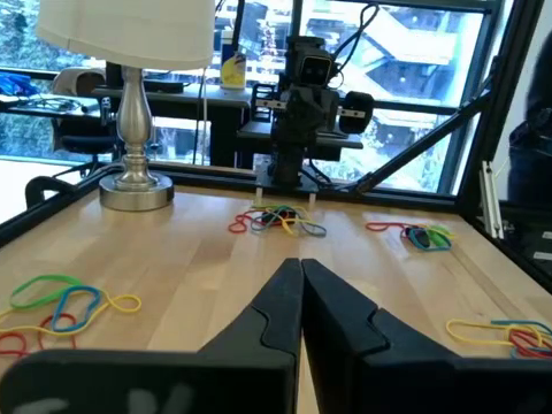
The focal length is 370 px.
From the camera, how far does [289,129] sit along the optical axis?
702mm

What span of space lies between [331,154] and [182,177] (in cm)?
46.6

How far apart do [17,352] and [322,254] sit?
37.6 centimetres

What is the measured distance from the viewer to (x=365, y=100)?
0.58m

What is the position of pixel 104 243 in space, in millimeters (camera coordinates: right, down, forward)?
(-235, 50, 494)

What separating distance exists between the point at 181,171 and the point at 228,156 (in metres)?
0.31

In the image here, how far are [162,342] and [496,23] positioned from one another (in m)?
3.91

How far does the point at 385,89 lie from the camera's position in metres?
3.49

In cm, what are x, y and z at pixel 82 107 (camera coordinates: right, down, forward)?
(-105.5, -54.1, 196.2)

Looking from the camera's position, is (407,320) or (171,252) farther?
(171,252)

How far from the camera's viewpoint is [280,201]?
0.73 meters

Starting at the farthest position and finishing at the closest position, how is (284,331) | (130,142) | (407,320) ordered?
(130,142), (407,320), (284,331)

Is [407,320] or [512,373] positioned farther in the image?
[407,320]

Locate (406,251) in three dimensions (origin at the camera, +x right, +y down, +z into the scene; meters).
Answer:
(0.198, 0.068, 0.578)

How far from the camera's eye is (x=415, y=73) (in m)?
3.44

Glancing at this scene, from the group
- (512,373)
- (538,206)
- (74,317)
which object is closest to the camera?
(512,373)

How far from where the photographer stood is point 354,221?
67.6 cm

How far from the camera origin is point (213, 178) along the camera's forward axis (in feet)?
2.53

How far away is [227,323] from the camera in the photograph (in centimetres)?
37.0

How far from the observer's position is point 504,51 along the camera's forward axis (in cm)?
66.0

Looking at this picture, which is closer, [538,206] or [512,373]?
[512,373]

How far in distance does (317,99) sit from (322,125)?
48mm

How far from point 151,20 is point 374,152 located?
3405 mm
